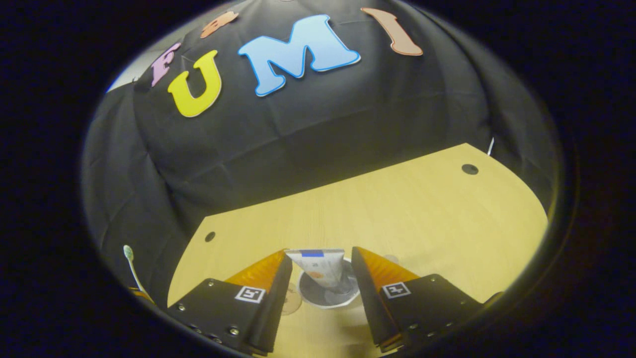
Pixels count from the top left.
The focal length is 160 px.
Question: Now determine: the spot at (439, 201) or the spot at (185, 264), which is farther from the camera?
Answer: spot at (185, 264)

Question: How far does the camera sit from the spot at (386, 272) (centimetres)?
Answer: 9.3

Question: Next: the spot at (276, 145) or the spot at (269, 229), which is closer to the camera?
Answer: spot at (269, 229)

Question: What's the z-distance of the spot at (264, 186) from the camera (centimetres)?
Answer: 70.3

Question: If I'm looking through this camera, how far away is the spot at (224, 159) (centimetres)?
Answer: 64.5

Question: Distance from the spot at (276, 145) to the spot at (224, 159) (centimetres)?
Answer: 27.2

Question: Distance of the spot at (185, 264) relative to the spot at (269, 229) (centimetres)?
Answer: 37.3

Question: how far between the spot at (439, 201) and the spot at (386, 272)
Answer in centimetres.
Answer: 31.8

